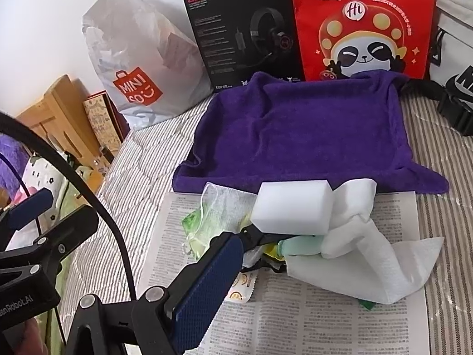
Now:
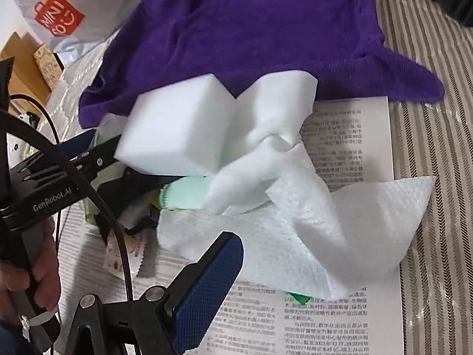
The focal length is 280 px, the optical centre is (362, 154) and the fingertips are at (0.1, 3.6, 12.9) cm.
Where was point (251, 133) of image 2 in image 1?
[345, 213]
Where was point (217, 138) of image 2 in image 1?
[328, 215]
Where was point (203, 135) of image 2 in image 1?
[324, 214]
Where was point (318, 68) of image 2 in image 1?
[376, 175]
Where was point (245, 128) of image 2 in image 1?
[341, 210]
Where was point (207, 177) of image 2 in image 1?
[316, 236]
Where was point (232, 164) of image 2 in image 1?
[335, 229]
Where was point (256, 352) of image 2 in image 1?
[338, 341]
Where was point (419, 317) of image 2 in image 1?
[436, 315]
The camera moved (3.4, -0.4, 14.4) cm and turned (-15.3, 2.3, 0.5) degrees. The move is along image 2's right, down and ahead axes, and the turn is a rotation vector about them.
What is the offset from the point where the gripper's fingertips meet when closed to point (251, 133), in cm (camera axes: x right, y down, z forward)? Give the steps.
In image 1: (345, 213)
Lens distortion: too large to triangulate
Depth by eye ≈ 14.9 cm
Right of the camera ≈ -6.3 cm
Down from the camera ≈ -1.2 cm
From the fingertips = (right, down, depth) − fingertips = (-6.3, -1.2, 14.9) − (0.1, 3.6, 12.9) = (-6.4, -4.8, 2.0) cm
Between the fingers? no
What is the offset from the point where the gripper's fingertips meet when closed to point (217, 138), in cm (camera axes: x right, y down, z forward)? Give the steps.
In image 1: (328, 215)
Lens distortion: too large to triangulate
Depth by eye ≈ 13.6 cm
Right of the camera ≈ -7.8 cm
Down from the camera ≈ -0.9 cm
From the fingertips = (right, down, depth) − fingertips = (-7.8, -0.9, 13.6) − (0.1, 3.6, 12.9) = (-7.9, -4.5, 0.7) cm
Between the fingers? no
